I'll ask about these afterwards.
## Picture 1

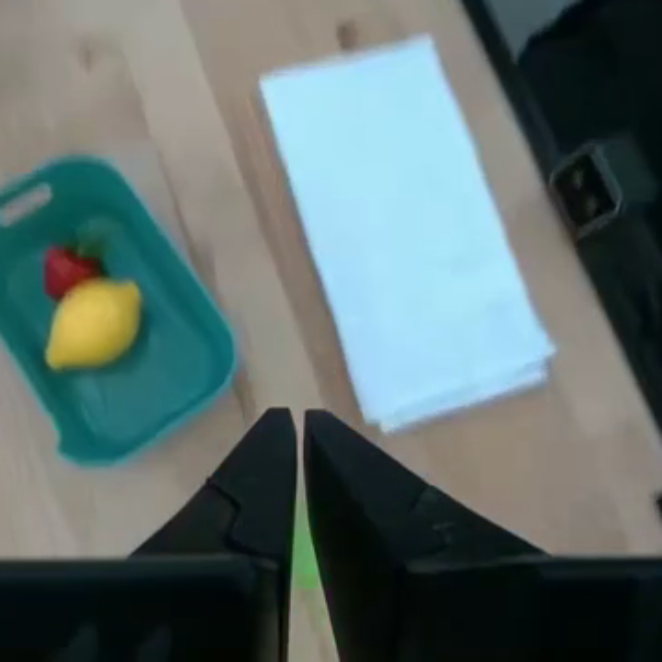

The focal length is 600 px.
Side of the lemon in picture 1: left.
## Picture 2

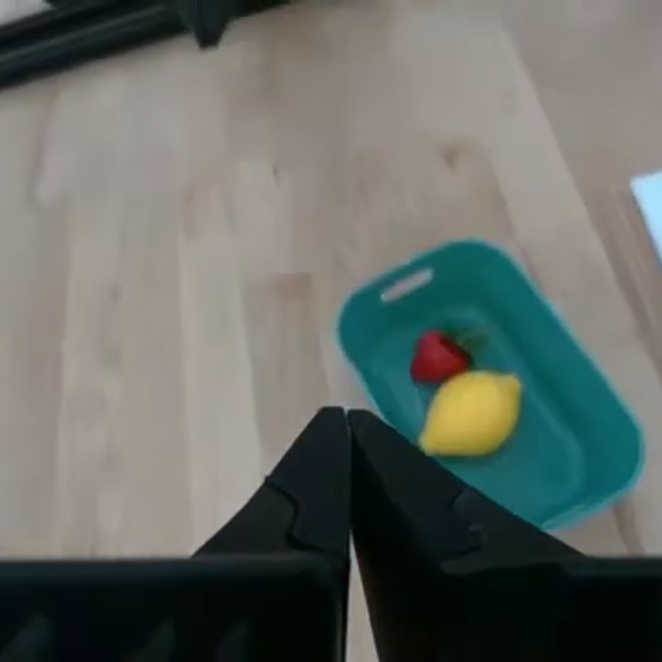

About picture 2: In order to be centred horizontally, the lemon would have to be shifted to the left.
